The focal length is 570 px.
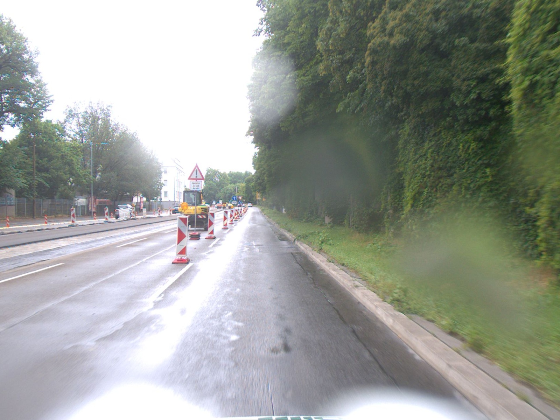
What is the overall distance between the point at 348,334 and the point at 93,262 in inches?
418

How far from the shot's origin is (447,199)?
1447cm

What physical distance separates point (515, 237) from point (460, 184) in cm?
173

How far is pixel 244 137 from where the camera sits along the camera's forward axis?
146ft

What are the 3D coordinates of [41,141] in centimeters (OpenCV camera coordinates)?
(-3060, -834, 7215)

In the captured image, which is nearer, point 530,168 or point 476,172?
point 530,168

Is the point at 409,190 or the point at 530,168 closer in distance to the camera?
the point at 530,168

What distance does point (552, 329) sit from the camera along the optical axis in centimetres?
592

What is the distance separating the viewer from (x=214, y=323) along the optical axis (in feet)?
25.4

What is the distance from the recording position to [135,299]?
9.52m

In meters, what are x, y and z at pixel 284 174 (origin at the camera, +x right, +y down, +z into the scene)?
(0.56, -4.14, 68.30)

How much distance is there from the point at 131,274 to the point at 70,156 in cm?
6811

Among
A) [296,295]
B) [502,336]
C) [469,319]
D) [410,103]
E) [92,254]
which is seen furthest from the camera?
[92,254]

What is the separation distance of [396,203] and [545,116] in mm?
10678

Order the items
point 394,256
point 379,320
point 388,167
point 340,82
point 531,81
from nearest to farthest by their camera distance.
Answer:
1. point 379,320
2. point 531,81
3. point 394,256
4. point 388,167
5. point 340,82

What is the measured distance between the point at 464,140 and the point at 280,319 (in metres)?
7.91

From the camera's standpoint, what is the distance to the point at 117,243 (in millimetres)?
23527

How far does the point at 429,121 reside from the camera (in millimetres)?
14255

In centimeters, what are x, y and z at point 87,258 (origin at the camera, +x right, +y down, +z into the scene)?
(-574, 139, 1680)

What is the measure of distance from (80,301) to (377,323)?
500cm

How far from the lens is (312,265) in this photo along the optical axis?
15.3m

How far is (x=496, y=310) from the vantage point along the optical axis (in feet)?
22.7

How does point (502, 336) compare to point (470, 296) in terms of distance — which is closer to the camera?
point (502, 336)
